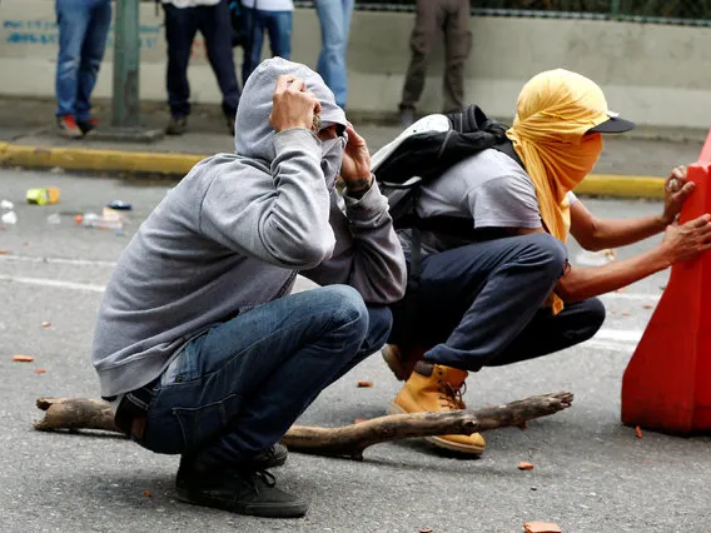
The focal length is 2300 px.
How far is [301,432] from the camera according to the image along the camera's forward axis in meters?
6.76

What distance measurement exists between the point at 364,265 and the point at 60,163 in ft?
32.5

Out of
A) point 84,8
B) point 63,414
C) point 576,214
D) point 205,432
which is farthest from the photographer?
point 84,8

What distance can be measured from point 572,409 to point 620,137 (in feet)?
35.4

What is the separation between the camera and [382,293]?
6374mm

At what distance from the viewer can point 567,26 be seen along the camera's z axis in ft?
61.4

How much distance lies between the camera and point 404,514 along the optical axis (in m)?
5.99

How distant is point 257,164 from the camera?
5.56m

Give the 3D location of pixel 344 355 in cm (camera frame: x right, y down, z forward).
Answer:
(-3, 22, 575)

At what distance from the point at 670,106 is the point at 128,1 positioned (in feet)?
15.8

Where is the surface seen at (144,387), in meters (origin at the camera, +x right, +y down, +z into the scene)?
(-0.52, 0.30, 5.69)

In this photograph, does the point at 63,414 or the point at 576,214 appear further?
the point at 576,214

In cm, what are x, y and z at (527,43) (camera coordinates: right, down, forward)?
(140, -182, 1869)

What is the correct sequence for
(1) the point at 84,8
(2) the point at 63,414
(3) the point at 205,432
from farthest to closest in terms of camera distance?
(1) the point at 84,8, (2) the point at 63,414, (3) the point at 205,432

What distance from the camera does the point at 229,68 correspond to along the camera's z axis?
16.8 meters

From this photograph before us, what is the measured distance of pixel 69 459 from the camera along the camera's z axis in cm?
645

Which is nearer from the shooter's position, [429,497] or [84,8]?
[429,497]

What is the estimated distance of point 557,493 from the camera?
253 inches

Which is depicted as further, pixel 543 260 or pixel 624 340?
pixel 624 340

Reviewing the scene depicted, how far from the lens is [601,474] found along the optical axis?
677 cm

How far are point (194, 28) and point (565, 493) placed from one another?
10.5 meters

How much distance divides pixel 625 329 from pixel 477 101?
940 cm

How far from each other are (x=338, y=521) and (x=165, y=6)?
1088 cm
